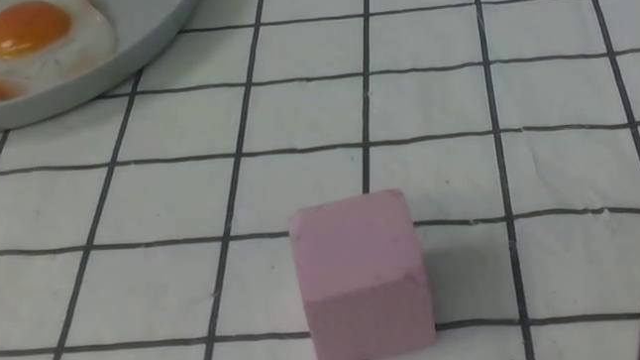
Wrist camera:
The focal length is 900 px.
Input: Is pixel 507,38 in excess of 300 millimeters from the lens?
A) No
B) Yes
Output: B
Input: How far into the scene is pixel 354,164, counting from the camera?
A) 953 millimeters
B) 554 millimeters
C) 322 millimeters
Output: C
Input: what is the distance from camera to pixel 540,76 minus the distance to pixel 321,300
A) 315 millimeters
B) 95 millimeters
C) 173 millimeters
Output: B
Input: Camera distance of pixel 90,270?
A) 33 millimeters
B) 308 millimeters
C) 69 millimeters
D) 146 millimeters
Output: B
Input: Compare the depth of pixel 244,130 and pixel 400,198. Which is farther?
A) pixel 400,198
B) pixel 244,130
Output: B
